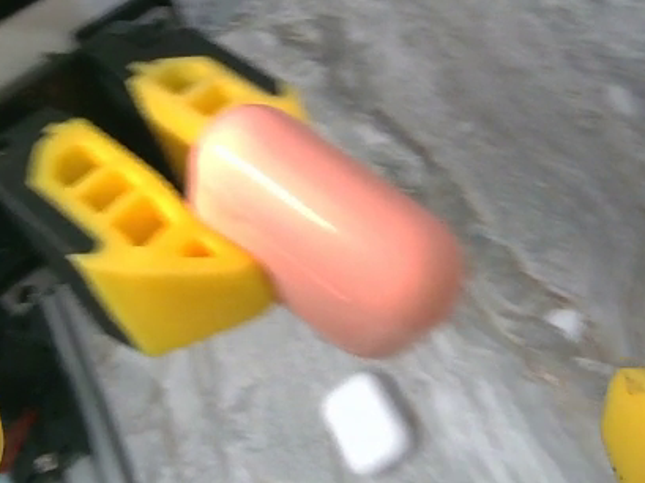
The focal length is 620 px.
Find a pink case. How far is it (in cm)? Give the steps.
Position in the image: (363, 264)
Edge pixels: (199, 141), (439, 321)
Span in pixels = sqrt((439 - 199)^2 + (321 - 141)^2) = 300 px
Real span: about 5.7 cm
Distance from the camera = focal length * real span / span in pixels = 620 * 5.7 / 300 = 11.8 cm
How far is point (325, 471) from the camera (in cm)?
39.1
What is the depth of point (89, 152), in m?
0.143
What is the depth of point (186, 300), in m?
0.128
